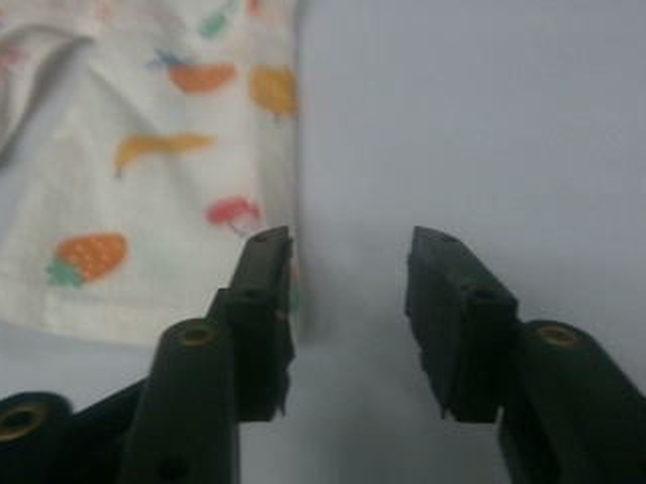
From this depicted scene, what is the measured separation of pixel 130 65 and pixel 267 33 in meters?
0.07

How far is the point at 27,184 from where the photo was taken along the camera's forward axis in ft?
0.66

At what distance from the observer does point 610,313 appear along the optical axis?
13.1 centimetres

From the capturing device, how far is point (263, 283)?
8.1cm

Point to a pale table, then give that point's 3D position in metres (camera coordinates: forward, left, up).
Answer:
(535, 132), at (0.166, -0.079, 0.041)

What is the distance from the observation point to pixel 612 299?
133 mm

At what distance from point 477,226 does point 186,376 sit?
118mm

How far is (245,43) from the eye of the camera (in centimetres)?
22.3

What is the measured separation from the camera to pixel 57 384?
150 millimetres

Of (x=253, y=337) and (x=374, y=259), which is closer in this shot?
(x=253, y=337)

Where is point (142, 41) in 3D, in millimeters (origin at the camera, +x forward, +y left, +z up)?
(231, 97, 108)

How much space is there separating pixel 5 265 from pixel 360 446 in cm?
16.0

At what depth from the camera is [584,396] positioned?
0.190ft

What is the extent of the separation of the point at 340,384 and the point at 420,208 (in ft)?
0.22

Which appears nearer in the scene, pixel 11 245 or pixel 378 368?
pixel 378 368

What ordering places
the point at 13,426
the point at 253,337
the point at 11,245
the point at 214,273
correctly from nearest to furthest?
the point at 13,426 → the point at 253,337 → the point at 214,273 → the point at 11,245

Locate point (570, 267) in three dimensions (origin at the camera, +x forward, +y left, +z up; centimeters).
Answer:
(14.0, -7.7, -0.8)

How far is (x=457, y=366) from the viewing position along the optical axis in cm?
7.5
